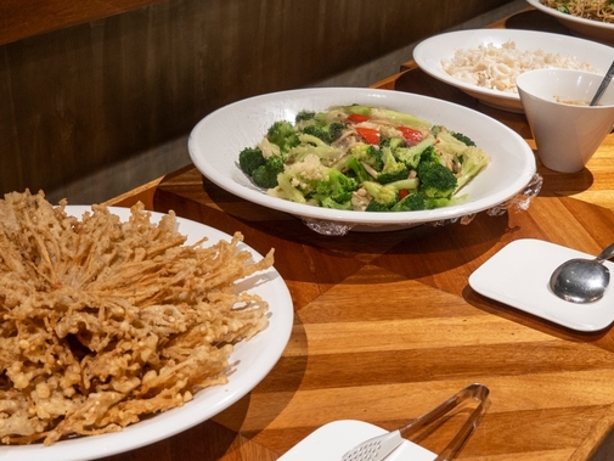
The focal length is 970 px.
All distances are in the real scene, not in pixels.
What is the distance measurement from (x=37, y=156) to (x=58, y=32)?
0.65ft

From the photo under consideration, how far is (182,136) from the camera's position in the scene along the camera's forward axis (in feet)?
6.02

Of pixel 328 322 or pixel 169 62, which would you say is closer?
pixel 328 322

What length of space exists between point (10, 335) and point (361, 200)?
2.07ft

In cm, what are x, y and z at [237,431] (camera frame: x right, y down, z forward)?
(-8, 22, 108)

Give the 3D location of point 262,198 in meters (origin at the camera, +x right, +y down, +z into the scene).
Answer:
(-0.06, -0.04, 1.39)

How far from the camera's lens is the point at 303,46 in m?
2.08

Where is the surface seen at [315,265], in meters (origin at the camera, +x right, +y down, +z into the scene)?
(0.01, 0.05, 1.43)

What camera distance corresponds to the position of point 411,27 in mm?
2425

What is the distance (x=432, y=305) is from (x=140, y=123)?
677 millimetres

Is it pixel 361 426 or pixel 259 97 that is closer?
pixel 361 426

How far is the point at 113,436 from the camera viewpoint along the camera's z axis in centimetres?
92

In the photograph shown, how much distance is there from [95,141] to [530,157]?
0.73m

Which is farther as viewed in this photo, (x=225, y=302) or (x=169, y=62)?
(x=169, y=62)

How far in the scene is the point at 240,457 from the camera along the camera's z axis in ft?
3.40

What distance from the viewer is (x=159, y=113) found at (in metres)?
1.76

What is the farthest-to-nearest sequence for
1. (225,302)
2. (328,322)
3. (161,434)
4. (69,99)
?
(69,99), (328,322), (225,302), (161,434)

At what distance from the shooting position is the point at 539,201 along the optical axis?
1.65 metres

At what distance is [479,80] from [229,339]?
3.69ft

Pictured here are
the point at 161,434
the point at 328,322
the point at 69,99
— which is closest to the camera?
the point at 161,434

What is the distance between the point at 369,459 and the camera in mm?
979

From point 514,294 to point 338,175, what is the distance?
32cm

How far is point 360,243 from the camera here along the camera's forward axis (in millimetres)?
1495
